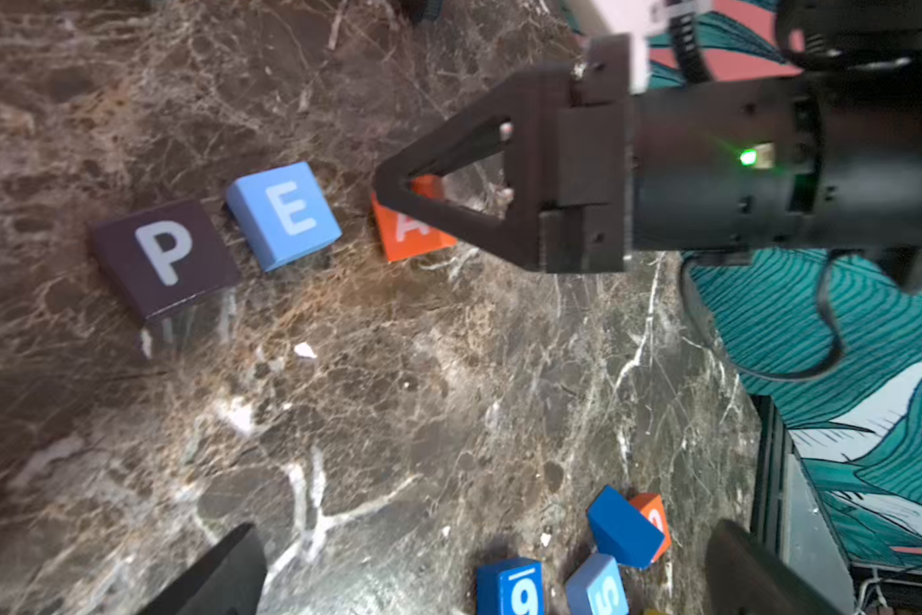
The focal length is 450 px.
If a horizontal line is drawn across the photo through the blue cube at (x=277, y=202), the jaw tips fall below it.
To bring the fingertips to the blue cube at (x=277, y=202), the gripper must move 7 cm left, 4 cm up and 10 cm forward.
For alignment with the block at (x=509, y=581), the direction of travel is right.
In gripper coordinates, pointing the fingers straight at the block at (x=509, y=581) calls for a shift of 1 cm right and 11 cm down.
